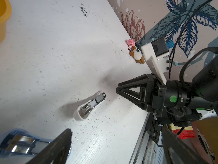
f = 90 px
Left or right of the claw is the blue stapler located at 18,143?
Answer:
left
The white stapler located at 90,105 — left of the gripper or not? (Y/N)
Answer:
Y
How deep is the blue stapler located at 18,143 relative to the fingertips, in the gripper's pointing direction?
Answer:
1.2 cm
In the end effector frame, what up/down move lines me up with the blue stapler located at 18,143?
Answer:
down: 3.4 cm
